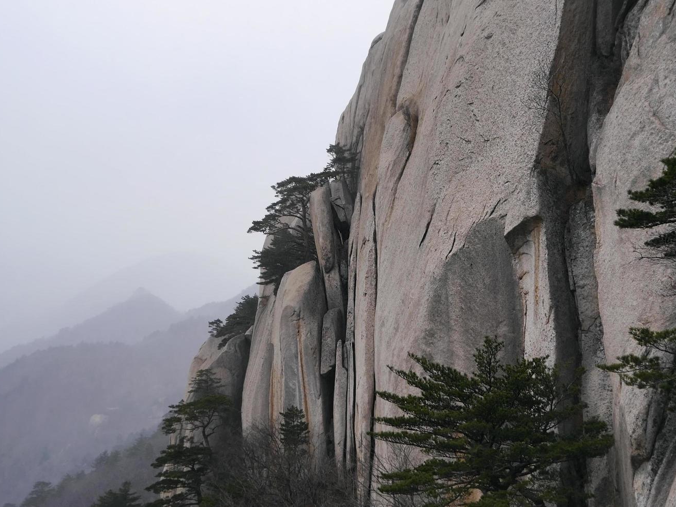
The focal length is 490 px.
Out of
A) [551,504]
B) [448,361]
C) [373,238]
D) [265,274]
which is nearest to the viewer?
[551,504]

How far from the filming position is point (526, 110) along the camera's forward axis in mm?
11605

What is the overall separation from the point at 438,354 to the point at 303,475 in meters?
8.25

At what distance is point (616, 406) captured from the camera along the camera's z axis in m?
8.26

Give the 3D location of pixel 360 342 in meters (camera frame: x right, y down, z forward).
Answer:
(0.77, 3.08, 17.08)

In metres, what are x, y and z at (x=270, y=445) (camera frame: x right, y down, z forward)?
(-2.62, 7.45, 18.93)

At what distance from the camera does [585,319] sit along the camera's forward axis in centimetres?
1009

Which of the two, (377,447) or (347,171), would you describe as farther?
(347,171)

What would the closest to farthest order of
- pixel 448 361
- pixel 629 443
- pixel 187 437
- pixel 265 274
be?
pixel 629 443
pixel 448 361
pixel 187 437
pixel 265 274

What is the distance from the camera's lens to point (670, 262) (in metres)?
7.68

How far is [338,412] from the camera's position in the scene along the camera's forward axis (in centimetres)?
1848

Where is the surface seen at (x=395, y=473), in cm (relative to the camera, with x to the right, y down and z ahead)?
(86, 333, 752)

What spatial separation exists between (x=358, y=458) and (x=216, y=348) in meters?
17.0

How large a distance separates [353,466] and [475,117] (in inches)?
458

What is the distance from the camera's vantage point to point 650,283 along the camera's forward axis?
7988mm

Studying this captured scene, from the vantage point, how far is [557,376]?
814cm

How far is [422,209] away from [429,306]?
3022 mm

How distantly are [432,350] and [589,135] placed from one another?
600 centimetres

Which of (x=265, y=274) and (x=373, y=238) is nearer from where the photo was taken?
(x=373, y=238)

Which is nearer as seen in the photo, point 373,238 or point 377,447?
point 377,447

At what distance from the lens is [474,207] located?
1194 cm

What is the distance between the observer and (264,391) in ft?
74.5

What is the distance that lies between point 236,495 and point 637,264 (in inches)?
592
